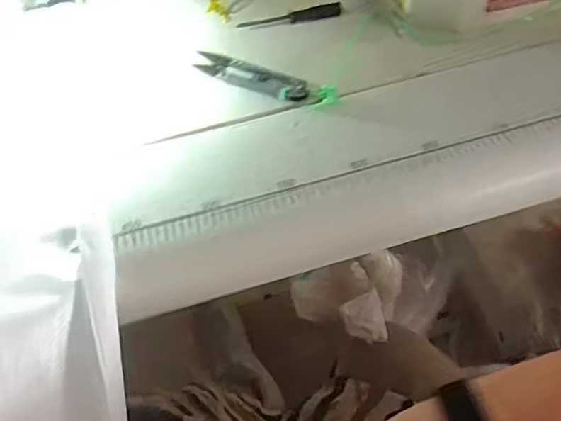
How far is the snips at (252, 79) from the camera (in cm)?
41.1
